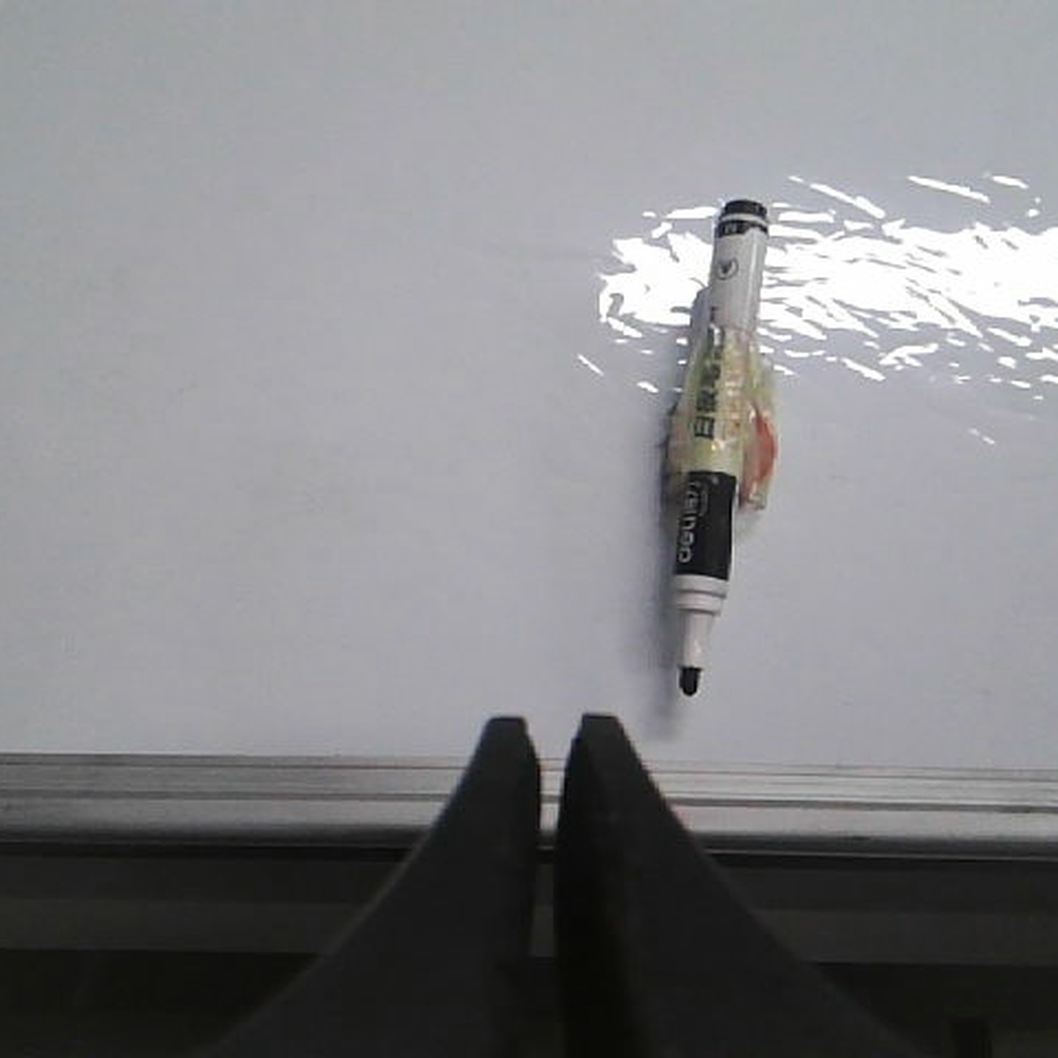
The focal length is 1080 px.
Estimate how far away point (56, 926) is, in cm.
28.0
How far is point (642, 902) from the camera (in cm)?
7.8
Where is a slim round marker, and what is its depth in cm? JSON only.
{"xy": [717, 375], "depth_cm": 28.7}
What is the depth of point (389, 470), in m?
0.304
